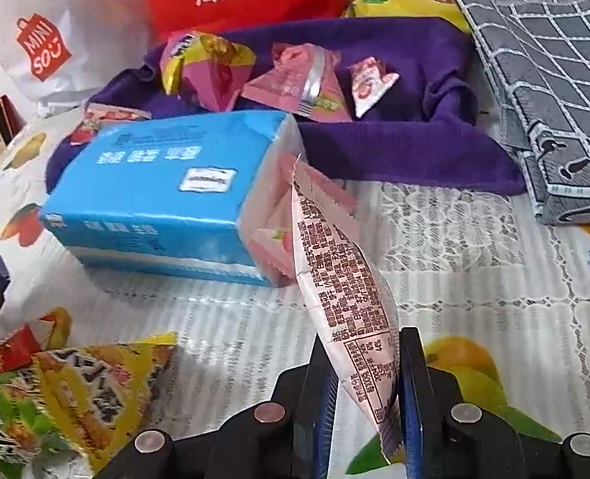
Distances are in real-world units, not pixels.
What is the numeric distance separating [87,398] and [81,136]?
0.249m

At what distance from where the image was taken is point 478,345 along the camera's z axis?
6.18 inches

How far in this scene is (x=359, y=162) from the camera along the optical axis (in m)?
0.234

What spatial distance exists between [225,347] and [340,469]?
83 mm

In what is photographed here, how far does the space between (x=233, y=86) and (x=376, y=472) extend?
33.2cm

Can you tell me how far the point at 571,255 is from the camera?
170 mm

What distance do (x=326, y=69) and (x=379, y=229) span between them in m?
0.134

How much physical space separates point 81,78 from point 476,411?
0.556 metres

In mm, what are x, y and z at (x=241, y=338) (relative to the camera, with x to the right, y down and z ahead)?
(-28, 49, 190)

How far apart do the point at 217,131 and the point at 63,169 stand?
207mm

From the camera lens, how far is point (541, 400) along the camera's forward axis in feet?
0.432

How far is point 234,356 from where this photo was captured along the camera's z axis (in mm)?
185

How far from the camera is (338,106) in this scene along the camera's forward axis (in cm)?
27.1

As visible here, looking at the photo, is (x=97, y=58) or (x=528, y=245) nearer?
(x=528, y=245)

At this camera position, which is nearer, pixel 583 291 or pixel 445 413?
pixel 445 413

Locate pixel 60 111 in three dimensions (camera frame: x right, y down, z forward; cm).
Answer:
(-35.7, -18.4, 48.3)

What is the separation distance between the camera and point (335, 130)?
0.225 metres

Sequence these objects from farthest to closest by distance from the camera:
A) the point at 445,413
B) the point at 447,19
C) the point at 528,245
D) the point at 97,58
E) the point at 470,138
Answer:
the point at 97,58 → the point at 447,19 → the point at 470,138 → the point at 528,245 → the point at 445,413

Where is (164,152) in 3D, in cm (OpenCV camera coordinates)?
(-7.3, -4.7, 20.4)

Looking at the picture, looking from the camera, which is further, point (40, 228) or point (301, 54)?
point (40, 228)

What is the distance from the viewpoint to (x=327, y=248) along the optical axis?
0.326ft

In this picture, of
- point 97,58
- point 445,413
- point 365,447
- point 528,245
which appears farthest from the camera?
point 97,58

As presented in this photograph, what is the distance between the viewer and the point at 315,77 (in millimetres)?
265
